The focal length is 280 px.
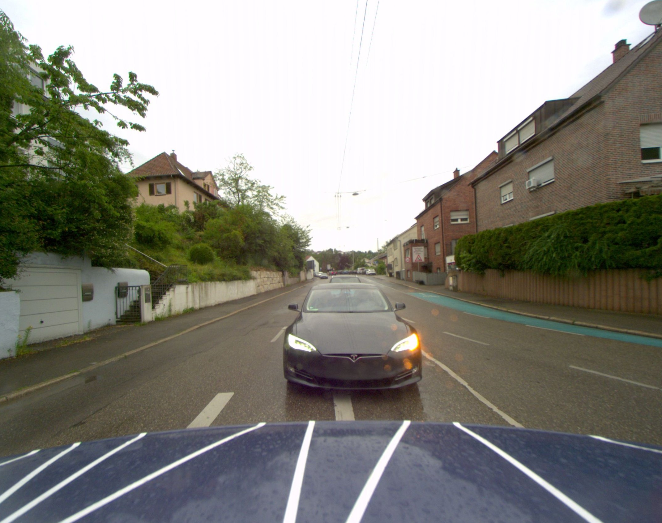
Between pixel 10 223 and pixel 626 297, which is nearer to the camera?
pixel 10 223

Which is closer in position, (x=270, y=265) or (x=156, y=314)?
(x=156, y=314)

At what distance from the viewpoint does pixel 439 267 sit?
31872 mm

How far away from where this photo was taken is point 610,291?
11096mm

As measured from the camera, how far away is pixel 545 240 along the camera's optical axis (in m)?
12.7

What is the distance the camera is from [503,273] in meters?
15.9

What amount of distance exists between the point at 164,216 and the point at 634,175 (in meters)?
30.3

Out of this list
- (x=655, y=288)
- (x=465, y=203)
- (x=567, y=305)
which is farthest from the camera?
(x=465, y=203)

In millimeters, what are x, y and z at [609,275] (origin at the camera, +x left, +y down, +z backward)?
(-10216, 552, -11122)

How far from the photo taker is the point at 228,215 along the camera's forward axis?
2457cm

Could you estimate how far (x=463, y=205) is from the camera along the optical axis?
29247 mm

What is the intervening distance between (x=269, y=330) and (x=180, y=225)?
1893 cm

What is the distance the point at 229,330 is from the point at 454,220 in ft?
87.2

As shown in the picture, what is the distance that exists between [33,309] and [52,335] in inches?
37.9

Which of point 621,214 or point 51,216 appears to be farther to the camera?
point 621,214

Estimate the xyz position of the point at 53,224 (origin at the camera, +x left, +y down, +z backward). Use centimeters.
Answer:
(850, -112, -810)

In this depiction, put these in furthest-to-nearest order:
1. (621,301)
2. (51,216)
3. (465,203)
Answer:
(465,203) > (621,301) > (51,216)

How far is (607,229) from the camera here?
10904 mm

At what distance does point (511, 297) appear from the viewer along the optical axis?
50.2ft

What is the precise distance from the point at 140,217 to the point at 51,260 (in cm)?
759

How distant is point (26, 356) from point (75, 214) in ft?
15.6

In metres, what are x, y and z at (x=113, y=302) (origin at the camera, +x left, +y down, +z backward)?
(8.30, 1.53, -10.04)

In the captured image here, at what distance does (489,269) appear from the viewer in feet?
57.0
